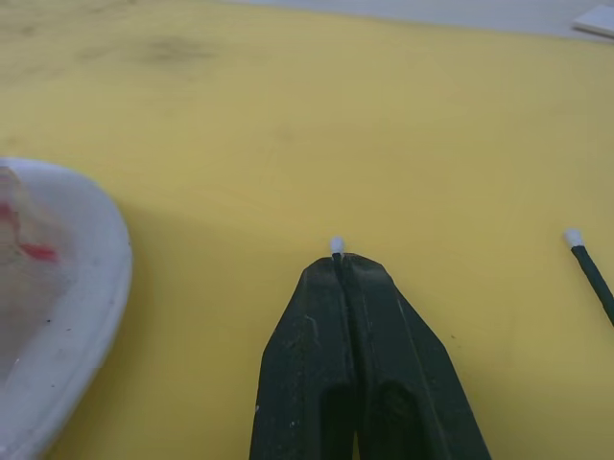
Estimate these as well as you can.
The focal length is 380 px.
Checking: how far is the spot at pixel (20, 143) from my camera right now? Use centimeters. Maybe 15.0 centimeters.
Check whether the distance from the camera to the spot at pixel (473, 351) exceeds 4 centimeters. Yep.
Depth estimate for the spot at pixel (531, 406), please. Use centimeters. I'd say 8.0 centimeters.
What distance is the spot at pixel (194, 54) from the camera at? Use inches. Approximately 8.5 inches.
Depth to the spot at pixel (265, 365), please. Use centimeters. The depth is 6.4 centimeters.
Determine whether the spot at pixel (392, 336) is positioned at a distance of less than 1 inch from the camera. Nope.
